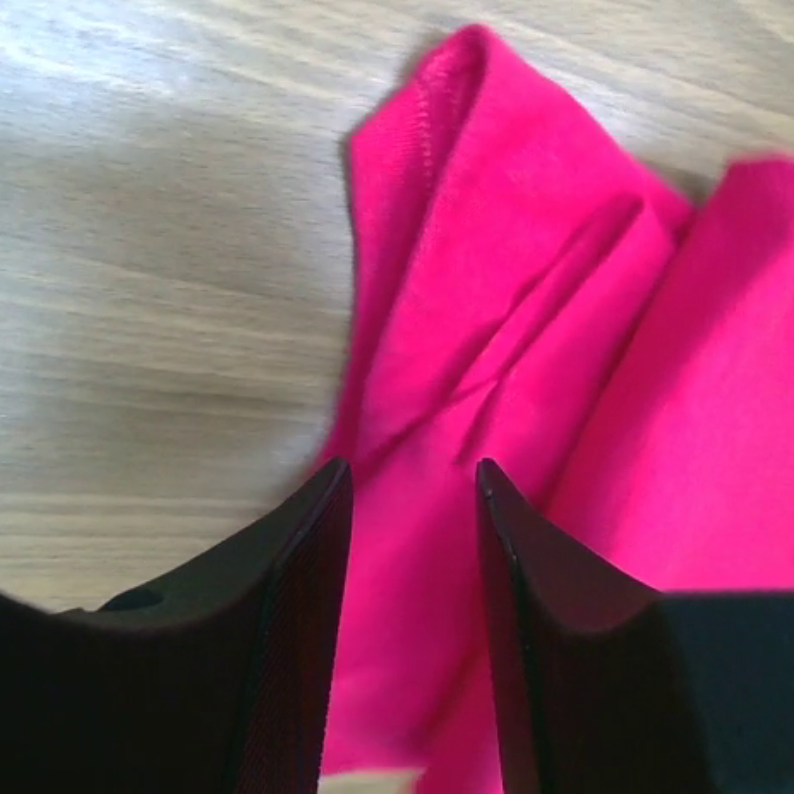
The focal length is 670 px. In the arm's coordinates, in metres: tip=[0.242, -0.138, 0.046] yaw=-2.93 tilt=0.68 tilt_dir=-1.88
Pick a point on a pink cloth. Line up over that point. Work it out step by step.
Pink cloth: pixel (606, 366)
Where the gripper would land: (369, 416)
Gap right in the image ≈ 0.077 m
Gap up in the image ≈ 0.005 m
Image right, in the arm's axes = (cos(yaw), sin(yaw)) = (cos(-2.93), sin(-2.93)) = (-0.978, -0.210)
Image up, in the arm's axes = (-sin(yaw), cos(yaw)) = (0.210, -0.978)
Move = gap right * image right + gap up * image up = 0.077 * (-0.978, -0.210) + 0.005 * (0.210, -0.978) = (-0.074, -0.021) m
Target = tip + move = (0.242, -0.138) + (-0.074, -0.021) = (0.168, -0.159) m
Length of the move = sqrt((-0.074)^2 + (-0.021)^2) = 0.077 m
Already lined up (within 0.02 m)? 0.077 >= 0.02, so no
